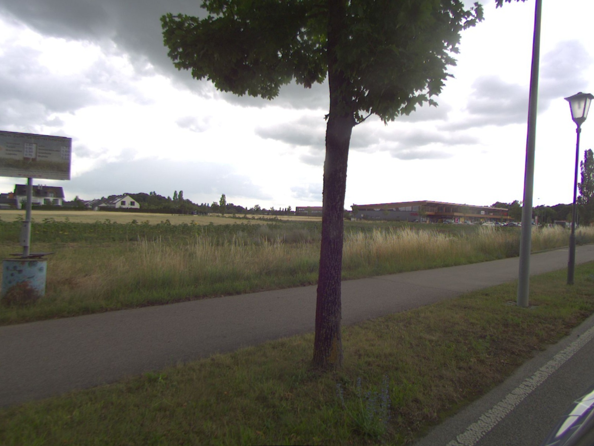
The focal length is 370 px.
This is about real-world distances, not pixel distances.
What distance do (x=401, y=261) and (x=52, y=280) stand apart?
9394 mm

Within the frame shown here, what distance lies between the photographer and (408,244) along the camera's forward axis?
12.3 metres

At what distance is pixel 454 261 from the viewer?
13.1m

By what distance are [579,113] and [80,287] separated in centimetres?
1091

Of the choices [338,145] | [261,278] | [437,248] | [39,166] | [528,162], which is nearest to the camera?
[338,145]

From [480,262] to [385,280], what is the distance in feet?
21.2

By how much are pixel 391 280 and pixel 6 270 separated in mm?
7783

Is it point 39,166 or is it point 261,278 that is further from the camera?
point 261,278

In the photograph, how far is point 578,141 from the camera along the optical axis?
8.35m

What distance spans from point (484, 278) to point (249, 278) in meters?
6.08

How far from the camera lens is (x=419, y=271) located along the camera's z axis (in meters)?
10.9

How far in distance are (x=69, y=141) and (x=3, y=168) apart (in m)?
1.04

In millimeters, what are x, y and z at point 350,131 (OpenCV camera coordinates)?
(486, -797, 3347)

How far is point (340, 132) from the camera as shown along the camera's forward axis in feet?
11.0

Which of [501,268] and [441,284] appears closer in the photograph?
[441,284]

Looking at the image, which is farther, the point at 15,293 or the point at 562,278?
the point at 562,278

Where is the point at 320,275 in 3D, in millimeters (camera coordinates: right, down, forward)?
(582, 1259, 9119)

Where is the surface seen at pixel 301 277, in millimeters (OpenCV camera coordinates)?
(104, 1219, 8614)

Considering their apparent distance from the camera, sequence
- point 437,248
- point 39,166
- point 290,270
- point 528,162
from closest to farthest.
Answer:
point 39,166, point 528,162, point 290,270, point 437,248

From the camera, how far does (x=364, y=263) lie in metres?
10.6

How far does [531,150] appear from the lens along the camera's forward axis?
257 inches

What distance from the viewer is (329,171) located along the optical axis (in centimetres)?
338

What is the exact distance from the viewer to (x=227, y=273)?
26.5 feet
